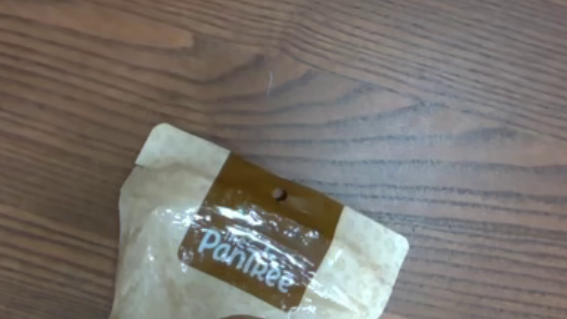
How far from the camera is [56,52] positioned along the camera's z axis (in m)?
0.27

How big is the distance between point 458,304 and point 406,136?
0.10m

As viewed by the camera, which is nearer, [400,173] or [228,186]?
[228,186]

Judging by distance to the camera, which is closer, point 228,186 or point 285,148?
point 228,186

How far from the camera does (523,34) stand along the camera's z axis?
10.85 inches

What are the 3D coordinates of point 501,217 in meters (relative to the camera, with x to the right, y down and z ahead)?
(0.122, 0.033, 0.272)

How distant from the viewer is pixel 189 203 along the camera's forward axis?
0.790 feet

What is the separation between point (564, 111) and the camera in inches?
10.83

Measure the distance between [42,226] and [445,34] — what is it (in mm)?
250

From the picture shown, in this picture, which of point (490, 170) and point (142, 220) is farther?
point (490, 170)

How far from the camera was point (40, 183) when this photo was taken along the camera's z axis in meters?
0.26

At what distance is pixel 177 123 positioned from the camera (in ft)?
0.88

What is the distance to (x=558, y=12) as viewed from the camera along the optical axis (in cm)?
27.7

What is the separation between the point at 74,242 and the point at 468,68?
0.24m

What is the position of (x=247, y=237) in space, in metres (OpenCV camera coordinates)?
(-0.019, 0.040, 0.247)

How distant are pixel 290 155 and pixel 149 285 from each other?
0.333 feet

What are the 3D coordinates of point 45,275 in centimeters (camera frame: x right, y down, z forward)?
(-13.4, 6.5, 26.1)

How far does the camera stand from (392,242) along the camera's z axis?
0.879ft

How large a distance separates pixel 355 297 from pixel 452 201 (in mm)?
77

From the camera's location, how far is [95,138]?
0.27 meters

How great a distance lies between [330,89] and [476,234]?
0.379 ft
